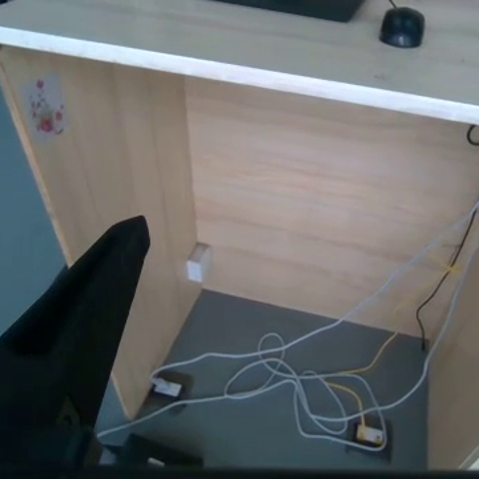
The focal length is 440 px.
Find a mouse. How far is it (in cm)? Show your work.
Pixel: (402, 28)
Endpoints: (384, 22), (424, 32)
Span in pixels = sqrt((424 - 384)^2 + (32 - 22)^2) = 41 px
Actual span: about 4.5 cm
Depth = focal length * actual span / span in pixels = 440 * 4.5 / 41 = 48.3 cm
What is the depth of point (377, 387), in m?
1.184
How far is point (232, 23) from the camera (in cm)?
48.2
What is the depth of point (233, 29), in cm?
46.6
